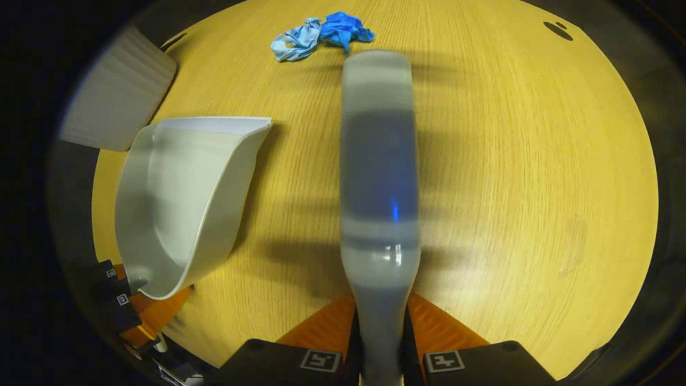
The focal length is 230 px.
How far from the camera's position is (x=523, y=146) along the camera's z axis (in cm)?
12.2

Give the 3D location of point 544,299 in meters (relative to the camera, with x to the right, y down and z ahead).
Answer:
(0.160, 0.100, 0.104)

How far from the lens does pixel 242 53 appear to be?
0.185 m

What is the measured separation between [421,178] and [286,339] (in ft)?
0.427

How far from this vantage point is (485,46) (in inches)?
5.27

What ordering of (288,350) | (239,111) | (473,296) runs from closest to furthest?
(288,350), (473,296), (239,111)

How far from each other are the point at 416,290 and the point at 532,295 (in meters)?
0.100

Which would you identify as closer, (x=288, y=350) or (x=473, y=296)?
(x=288, y=350)

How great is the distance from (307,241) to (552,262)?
19.2 centimetres

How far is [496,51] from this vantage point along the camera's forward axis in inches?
5.18

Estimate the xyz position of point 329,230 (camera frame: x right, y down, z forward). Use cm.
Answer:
(-0.9, 2.8, 14.6)

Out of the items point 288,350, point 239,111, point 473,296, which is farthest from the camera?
point 239,111

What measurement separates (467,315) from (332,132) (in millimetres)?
180

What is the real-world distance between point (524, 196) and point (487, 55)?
0.489 ft

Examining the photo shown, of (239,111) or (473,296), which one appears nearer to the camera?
(473,296)

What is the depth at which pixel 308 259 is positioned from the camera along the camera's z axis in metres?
0.147

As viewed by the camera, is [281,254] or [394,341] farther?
[281,254]

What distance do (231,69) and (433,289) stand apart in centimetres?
29.7

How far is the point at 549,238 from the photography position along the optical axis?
0.362 ft

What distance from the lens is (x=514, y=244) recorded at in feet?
0.385

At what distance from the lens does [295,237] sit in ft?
0.491

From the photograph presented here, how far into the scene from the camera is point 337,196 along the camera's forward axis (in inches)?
5.78

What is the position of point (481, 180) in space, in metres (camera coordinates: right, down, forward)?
(0.091, -0.011, 0.128)
